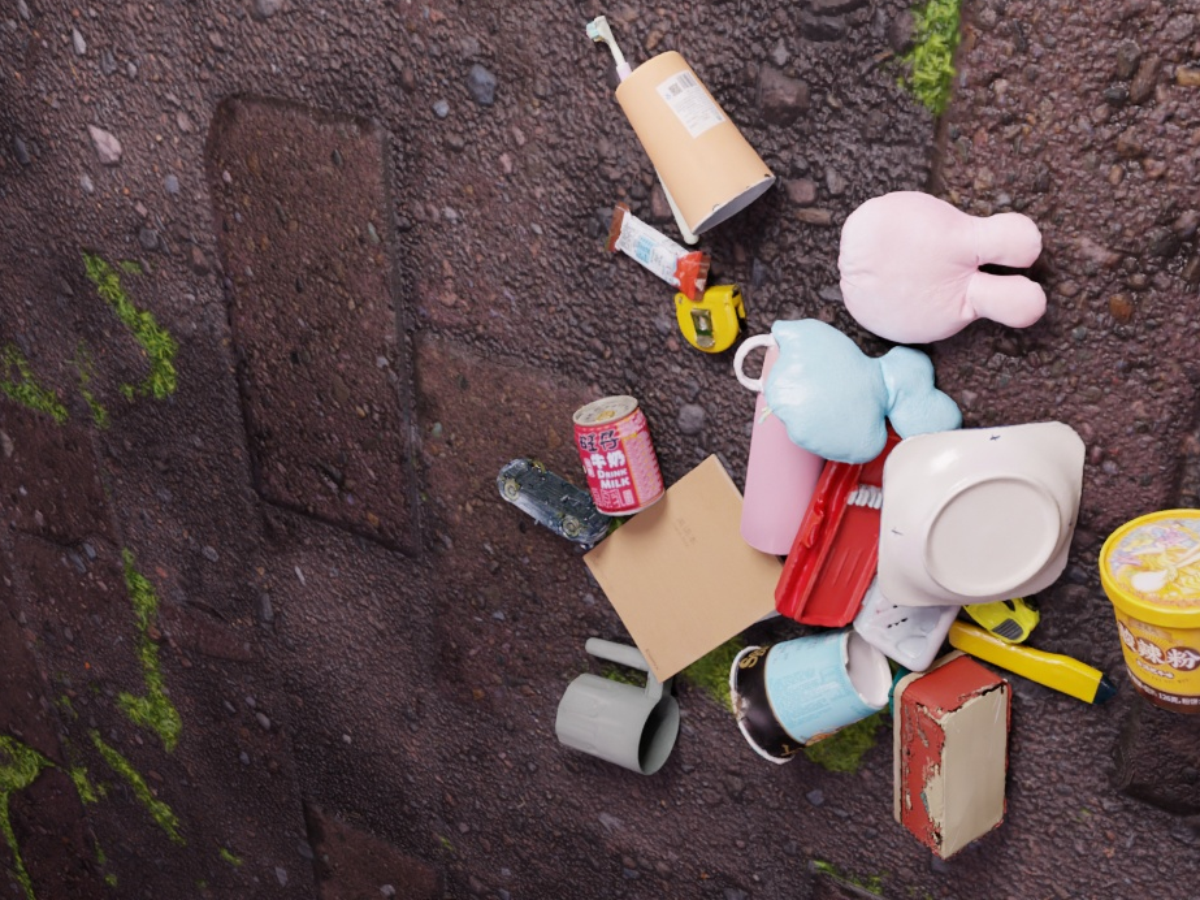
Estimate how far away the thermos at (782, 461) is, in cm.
99.7
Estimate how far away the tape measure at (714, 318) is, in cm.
100.4
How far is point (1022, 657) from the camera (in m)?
1.018
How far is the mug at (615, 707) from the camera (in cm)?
124.1
